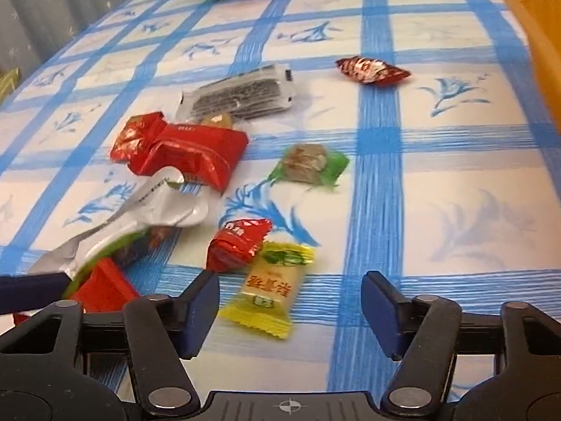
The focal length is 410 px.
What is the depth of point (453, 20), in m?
0.349
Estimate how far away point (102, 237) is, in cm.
19.1
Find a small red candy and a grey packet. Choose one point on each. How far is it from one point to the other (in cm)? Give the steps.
Small red candy: at (239, 241), depth ≈ 17.5 cm
Grey packet: at (239, 94), depth ≈ 28.2 cm
Offset in the image plane ≈ 8.7 cm
Depth offset = 28.2 − 17.5 = 10.7 cm
Straight-line distance = √(offset in the image plane² + depth offset²) = √(8.7² + 10.7²) = 13.8 cm
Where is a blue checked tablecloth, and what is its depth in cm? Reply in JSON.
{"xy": [456, 186], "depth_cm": 20.4}
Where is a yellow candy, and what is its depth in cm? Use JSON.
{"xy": [271, 287], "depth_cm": 17.0}
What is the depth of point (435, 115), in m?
0.251
